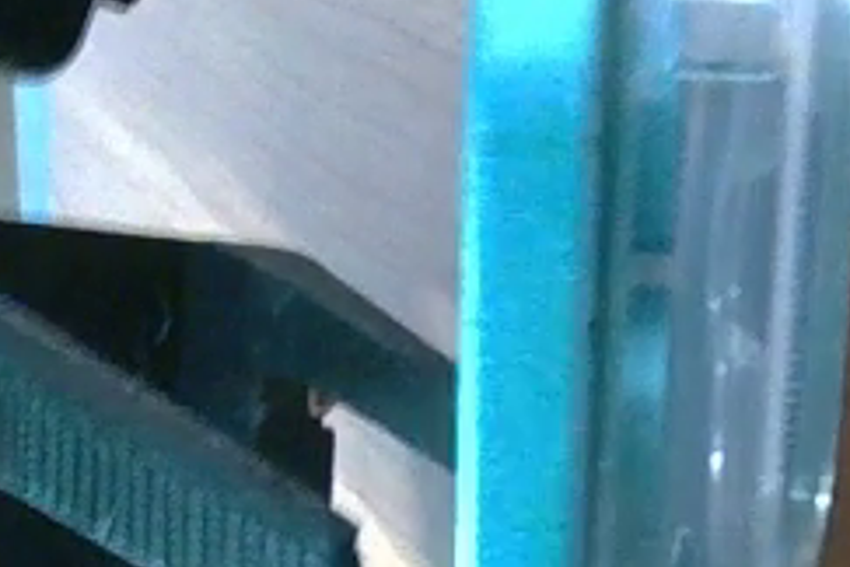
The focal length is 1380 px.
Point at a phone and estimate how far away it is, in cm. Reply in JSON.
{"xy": [669, 33], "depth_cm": 7.3}
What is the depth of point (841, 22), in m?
0.077
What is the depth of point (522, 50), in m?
0.072
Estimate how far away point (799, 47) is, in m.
0.075
